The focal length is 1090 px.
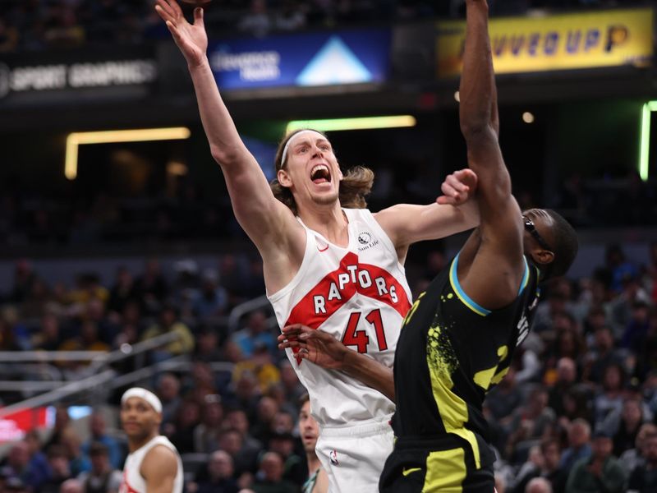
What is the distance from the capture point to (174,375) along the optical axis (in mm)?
15891

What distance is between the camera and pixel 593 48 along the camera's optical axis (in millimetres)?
16797

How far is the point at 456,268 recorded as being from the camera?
3.84 m

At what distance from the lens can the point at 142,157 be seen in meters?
25.2

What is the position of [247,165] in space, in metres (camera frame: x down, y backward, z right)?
(-0.33, -4.53, -0.33)

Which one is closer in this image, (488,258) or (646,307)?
(488,258)

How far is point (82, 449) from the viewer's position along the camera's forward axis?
45.6 ft

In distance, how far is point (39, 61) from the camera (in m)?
20.5

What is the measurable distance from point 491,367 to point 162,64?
16565 mm

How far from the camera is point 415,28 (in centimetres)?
1778

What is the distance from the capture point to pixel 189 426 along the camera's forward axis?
43.6 ft

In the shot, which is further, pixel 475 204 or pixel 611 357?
pixel 611 357

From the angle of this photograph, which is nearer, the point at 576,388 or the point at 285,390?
the point at 576,388

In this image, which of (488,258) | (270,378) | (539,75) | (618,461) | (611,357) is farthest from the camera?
(539,75)

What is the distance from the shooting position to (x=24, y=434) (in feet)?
48.8

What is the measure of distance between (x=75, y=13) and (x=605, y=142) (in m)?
10.7

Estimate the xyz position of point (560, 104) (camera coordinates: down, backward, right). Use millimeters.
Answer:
(-2742, -21188, 4490)

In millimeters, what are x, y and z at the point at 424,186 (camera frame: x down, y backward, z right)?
(-1099, -20203, 1766)

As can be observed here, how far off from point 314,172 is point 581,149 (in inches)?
661

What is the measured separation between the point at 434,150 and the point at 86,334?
8350 millimetres

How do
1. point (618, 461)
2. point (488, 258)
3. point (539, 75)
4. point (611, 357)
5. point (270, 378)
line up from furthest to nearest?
point (539, 75), point (270, 378), point (611, 357), point (618, 461), point (488, 258)

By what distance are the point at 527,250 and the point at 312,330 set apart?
3.35ft

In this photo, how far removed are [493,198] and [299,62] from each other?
50.7 feet
